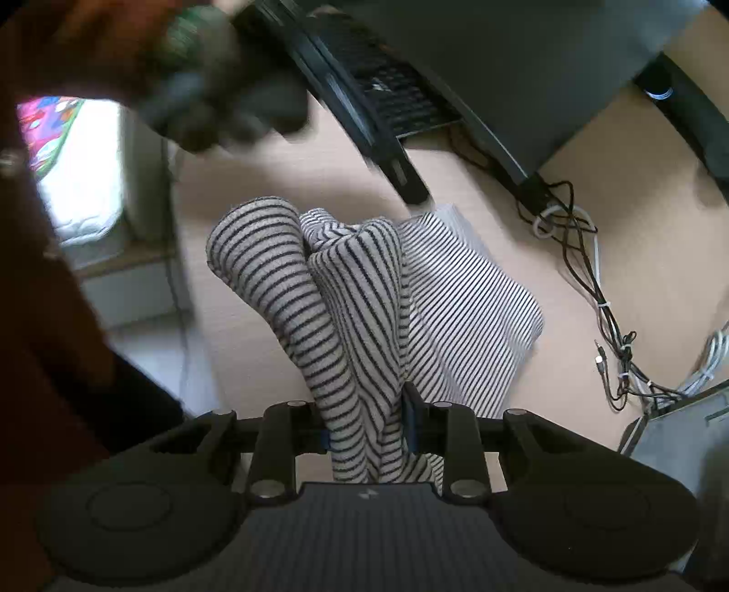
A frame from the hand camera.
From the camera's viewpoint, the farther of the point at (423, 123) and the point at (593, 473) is the point at (423, 123).
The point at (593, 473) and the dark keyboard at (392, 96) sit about 0.502 metres from each other.
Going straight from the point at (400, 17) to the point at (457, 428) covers 0.557 metres.
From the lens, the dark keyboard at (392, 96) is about 0.434 metres away.
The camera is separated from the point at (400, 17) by 0.393 metres.
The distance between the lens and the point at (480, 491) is 0.056 metres.
